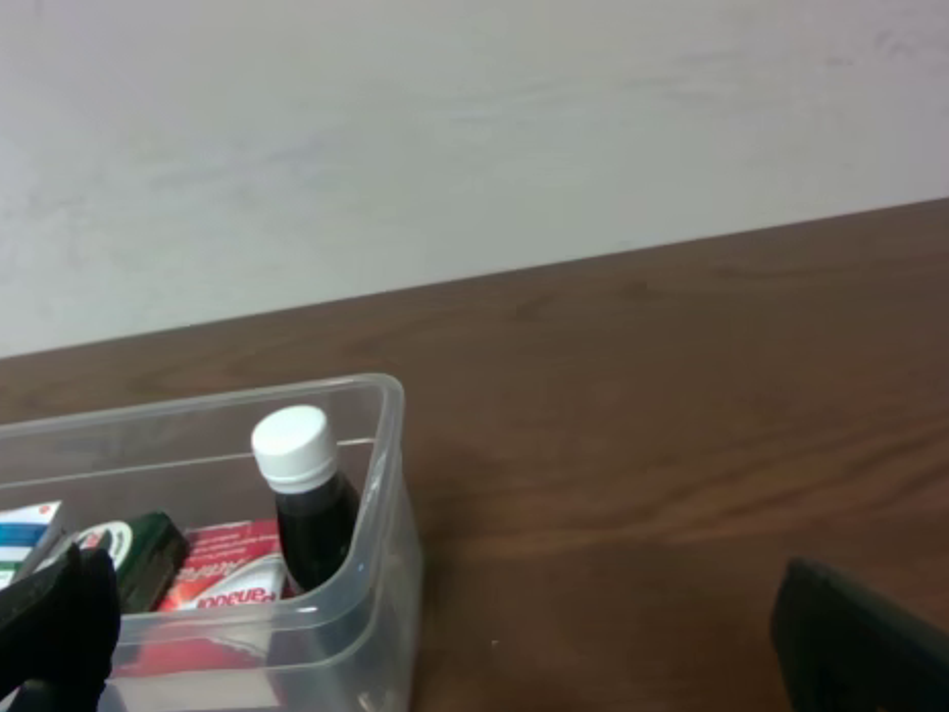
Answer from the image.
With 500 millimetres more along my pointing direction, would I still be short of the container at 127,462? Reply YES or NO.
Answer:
NO.
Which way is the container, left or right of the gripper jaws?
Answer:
left
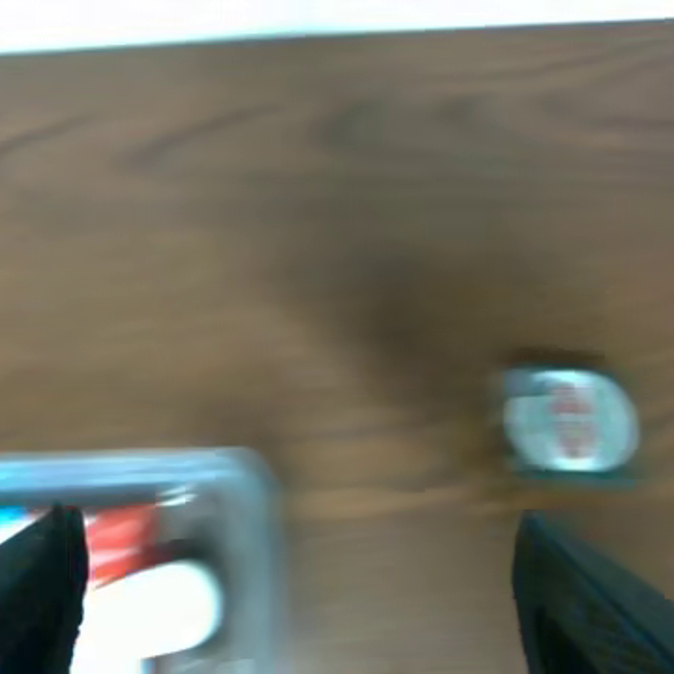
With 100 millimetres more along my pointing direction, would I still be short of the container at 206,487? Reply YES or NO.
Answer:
YES.
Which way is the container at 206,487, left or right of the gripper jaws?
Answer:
left
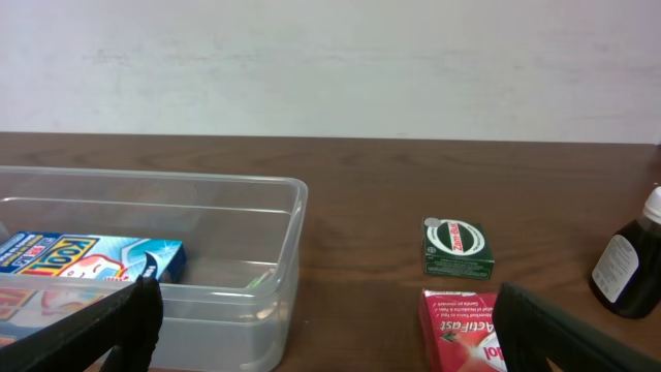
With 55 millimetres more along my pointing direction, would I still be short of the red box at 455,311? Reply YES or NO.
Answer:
YES.
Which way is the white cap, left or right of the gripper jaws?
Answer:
right
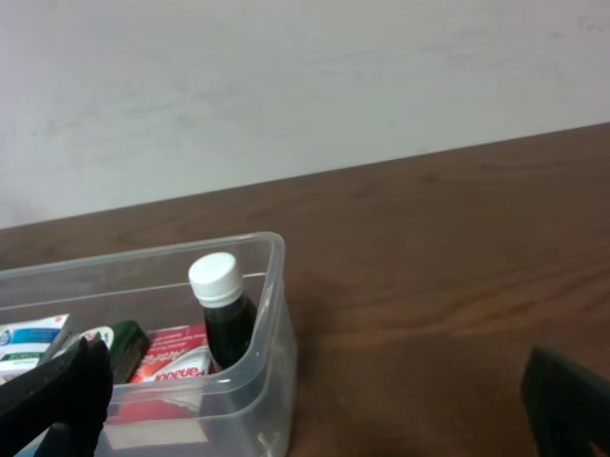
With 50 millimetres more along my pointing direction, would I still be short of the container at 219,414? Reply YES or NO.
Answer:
YES.
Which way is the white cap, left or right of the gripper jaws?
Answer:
left
